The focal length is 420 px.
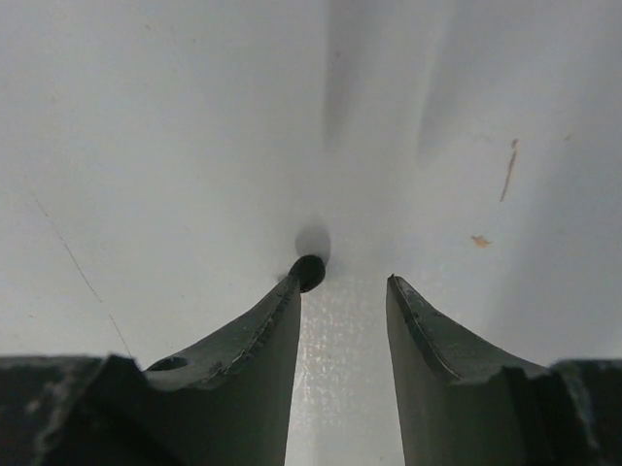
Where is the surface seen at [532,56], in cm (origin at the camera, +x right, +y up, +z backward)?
(7.2, 5.8, -13.0)

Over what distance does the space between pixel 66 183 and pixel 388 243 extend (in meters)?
0.145

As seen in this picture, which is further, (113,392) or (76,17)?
(76,17)

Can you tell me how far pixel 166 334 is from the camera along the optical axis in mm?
240

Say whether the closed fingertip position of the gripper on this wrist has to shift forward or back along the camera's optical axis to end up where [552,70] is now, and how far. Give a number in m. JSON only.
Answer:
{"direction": "back", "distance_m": 0.018}

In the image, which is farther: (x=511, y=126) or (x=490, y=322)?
(x=490, y=322)

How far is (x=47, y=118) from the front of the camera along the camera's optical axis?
177 millimetres

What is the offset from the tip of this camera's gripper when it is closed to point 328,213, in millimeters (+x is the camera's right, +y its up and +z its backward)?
(-4, 26, -28)

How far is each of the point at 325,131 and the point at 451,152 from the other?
0.158 feet

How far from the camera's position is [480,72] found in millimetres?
136

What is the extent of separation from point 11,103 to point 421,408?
0.191m

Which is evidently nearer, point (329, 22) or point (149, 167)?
point (329, 22)

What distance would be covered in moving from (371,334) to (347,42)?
0.455ft

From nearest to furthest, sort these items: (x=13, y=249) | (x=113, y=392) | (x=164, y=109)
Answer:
(x=113, y=392) < (x=164, y=109) < (x=13, y=249)

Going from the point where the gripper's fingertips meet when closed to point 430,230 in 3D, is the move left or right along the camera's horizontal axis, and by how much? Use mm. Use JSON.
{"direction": "right", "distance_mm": 39}

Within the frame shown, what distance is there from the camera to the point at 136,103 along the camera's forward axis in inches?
6.53

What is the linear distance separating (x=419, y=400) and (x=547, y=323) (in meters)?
0.142

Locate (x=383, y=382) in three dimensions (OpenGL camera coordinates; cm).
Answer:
(4.1, -8.5, -23.3)

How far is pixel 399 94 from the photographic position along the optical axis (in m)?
0.145

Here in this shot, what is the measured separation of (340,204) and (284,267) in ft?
0.146

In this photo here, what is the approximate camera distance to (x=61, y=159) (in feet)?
0.613

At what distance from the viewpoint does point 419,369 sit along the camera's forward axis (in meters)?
0.080

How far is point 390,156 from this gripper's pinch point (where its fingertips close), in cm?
5.1

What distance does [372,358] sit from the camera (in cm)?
22.2

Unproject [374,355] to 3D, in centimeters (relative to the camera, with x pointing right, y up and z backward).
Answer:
(3.4, -6.6, -22.1)

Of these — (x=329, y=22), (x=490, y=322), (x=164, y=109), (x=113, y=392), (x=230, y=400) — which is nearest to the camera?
(x=113, y=392)

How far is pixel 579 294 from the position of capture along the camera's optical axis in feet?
0.580
